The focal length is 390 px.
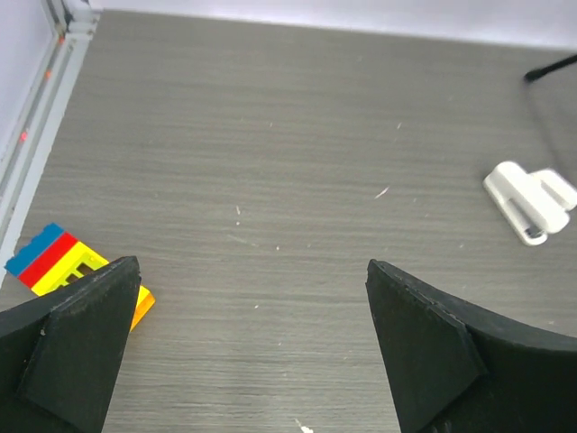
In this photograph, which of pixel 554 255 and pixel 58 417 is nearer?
pixel 58 417

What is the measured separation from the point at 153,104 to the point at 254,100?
0.467ft

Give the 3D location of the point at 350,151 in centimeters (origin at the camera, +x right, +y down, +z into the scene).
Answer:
(8.3, -8.9, 53.7)

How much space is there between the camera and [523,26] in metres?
0.701

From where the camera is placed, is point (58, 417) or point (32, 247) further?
point (32, 247)

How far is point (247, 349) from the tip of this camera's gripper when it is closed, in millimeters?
269

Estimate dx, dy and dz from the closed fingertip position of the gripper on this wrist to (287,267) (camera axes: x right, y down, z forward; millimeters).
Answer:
(13, 39, 291)

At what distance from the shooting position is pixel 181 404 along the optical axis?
14.02 inches

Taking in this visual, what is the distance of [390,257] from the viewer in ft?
1.526

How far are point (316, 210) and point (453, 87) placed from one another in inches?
13.11

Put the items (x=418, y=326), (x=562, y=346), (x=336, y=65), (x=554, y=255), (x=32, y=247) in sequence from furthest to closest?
(x=336, y=65)
(x=554, y=255)
(x=32, y=247)
(x=418, y=326)
(x=562, y=346)

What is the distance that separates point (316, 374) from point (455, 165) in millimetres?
343

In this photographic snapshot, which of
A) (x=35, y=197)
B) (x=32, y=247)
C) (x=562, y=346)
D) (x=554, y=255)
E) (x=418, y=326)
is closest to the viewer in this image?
(x=562, y=346)

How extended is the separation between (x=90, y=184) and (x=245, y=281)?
225mm

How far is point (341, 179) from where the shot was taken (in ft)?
1.677

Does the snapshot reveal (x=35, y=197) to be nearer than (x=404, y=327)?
No

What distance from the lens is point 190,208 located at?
1.505 feet

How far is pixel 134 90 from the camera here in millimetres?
538

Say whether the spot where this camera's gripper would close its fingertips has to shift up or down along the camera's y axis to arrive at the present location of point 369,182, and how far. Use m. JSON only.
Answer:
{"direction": "up", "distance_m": 0.063}

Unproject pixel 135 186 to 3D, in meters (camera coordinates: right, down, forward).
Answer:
(-0.187, -0.037, 0.463)

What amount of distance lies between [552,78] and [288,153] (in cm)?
48.4

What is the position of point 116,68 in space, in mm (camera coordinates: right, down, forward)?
(-254, -220, 556)

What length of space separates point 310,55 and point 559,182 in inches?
15.29

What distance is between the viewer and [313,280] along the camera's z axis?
1.434 feet

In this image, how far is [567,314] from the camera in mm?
462

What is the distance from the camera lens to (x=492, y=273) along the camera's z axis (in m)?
0.474

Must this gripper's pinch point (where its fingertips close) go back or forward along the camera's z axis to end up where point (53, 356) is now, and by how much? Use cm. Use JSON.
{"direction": "back", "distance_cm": 6.5}
